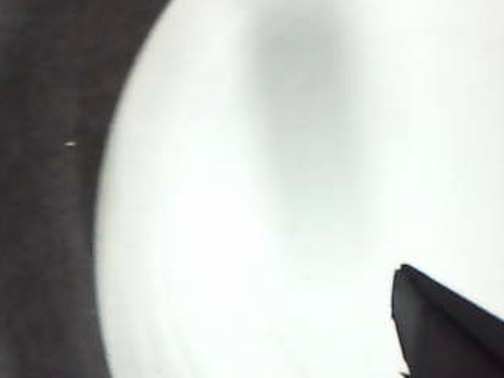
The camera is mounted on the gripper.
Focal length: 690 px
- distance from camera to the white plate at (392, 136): 198 mm
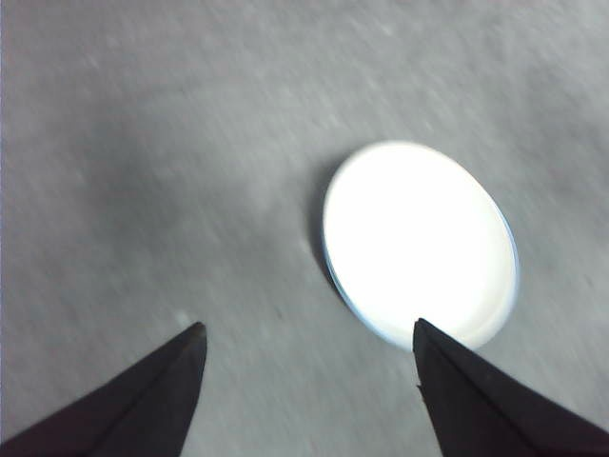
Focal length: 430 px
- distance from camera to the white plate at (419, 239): 436 mm
